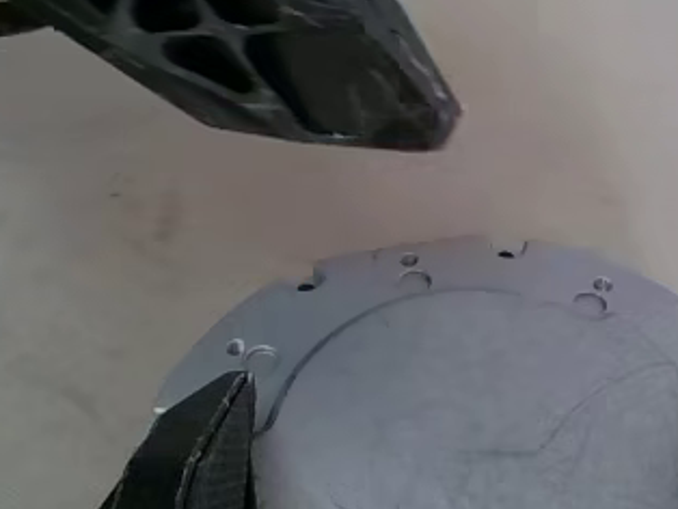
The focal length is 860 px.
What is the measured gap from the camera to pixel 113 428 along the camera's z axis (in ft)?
0.456

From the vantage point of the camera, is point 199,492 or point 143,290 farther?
point 143,290

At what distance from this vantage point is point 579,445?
97 mm

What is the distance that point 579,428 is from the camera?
98 millimetres

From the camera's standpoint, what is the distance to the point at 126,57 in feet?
0.344

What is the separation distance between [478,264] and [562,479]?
0.037 metres

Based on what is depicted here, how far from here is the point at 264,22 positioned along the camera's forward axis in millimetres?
94

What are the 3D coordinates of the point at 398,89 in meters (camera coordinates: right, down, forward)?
(0.007, -0.019, 0.099)

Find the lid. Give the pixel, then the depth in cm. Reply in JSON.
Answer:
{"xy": [476, 484], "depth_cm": 9.4}

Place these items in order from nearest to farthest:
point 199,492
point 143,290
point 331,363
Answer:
point 199,492 → point 331,363 → point 143,290

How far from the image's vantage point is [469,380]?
10.3 centimetres

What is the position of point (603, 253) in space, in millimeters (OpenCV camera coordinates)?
(51, 0, 160)

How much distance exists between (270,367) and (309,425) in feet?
0.040

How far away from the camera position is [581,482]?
0.094 m

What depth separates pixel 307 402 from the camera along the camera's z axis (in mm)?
103

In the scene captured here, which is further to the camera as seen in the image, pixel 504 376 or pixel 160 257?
pixel 160 257

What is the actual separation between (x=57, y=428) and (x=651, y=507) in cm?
9.3
